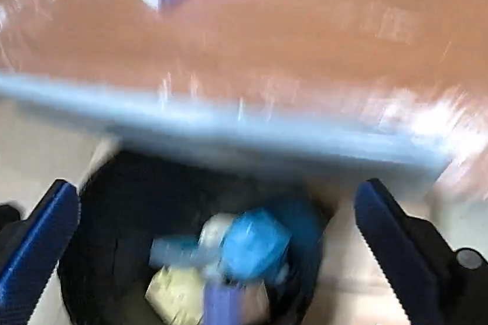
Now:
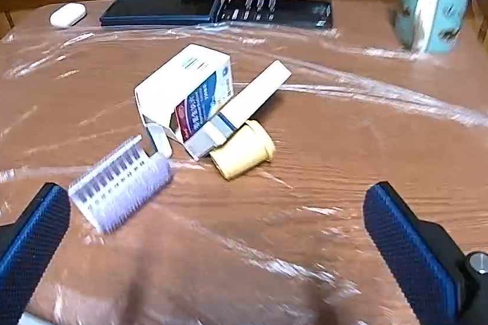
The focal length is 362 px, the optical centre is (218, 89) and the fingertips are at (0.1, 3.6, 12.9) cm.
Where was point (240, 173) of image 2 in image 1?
out of view
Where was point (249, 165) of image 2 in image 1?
out of view
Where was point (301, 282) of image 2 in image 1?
[381, 43]
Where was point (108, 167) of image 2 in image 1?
out of view
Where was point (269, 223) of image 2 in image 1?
out of view
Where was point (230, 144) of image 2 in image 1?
out of view
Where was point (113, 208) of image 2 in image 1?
out of view
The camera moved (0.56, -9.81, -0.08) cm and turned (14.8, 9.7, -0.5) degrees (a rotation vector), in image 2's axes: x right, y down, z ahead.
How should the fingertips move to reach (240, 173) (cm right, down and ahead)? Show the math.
In image 1: out of view, so can't triangulate
Estimated depth ≈ 27.9 cm
Right of the camera = (x − centre x) × depth ÷ focal length = (240 − 218) × 27.9 ÷ 362 = 1.7 cm
Down from the camera = (y − centre y) × depth ÷ focal length = (173 − 89) × 27.9 ÷ 362 = 6.5 cm
From the fingertips = (right, down, depth) − fingertips = (1.7, 6.5, 27.9) − (0.1, 3.6, 12.9) = (1.6, 2.9, 15.0) cm
Between the fingers? no
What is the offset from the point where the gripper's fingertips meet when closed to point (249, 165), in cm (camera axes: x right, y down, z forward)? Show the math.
In image 1: out of view, so can't triangulate
Estimated depth ≈ 27.0 cm
Right of the camera = (x − centre x) × depth ÷ focal length = (249 − 218) × 27.0 ÷ 362 = 2.3 cm
Down from the camera = (y − centre y) × depth ÷ focal length = (165 − 89) × 27.0 ÷ 362 = 5.7 cm
From the fingertips = (right, down, depth) − fingertips = (2.3, 5.7, 27.0) − (0.1, 3.6, 12.9) = (2.2, 2.1, 14.1) cm
Between the fingers? no
